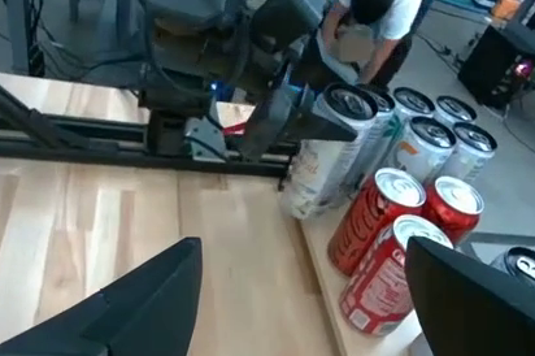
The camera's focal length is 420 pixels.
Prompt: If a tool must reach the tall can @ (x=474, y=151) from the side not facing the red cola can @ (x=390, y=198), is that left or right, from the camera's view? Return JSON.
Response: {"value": "right"}

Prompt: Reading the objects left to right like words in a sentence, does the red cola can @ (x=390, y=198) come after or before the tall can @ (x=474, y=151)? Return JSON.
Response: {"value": "before"}

